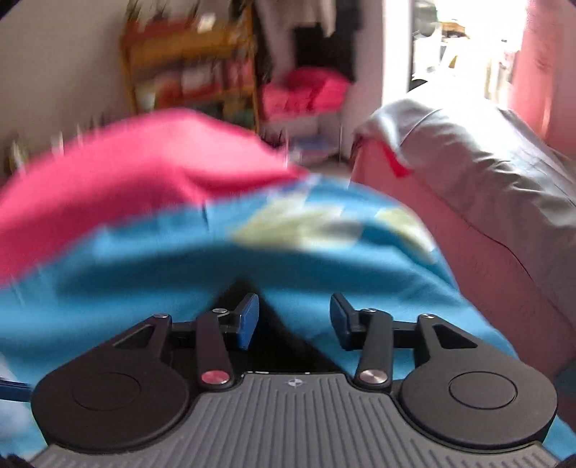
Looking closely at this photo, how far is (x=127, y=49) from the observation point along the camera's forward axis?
0.960 meters

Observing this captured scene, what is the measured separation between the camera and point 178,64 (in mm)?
1239

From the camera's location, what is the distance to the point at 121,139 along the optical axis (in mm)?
344

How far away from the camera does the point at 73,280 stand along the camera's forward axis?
0.702 feet

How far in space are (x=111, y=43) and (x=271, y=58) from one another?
1033mm

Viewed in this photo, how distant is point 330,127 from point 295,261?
1.900 m

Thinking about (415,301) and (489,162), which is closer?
(415,301)

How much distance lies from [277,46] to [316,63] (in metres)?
0.290

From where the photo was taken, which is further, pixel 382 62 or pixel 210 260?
pixel 382 62

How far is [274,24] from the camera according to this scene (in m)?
1.371

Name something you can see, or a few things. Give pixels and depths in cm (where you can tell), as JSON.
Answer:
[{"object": "pants", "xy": [252, 288]}, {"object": "grey pillow", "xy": [486, 173], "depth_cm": 45.4}, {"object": "wooden shelf", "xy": [187, 72], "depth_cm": 127.0}]

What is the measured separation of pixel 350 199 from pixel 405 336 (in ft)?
0.769

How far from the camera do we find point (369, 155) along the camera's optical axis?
0.747 metres

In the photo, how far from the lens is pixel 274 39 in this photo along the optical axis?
56.66 inches

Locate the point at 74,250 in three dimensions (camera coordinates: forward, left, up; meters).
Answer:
(0.229, 0.248, -0.016)

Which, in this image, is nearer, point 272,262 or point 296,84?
point 272,262

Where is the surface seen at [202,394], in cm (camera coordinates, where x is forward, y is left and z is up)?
(5.1, 2.1, -3.6)

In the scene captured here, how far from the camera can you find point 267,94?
1434 millimetres
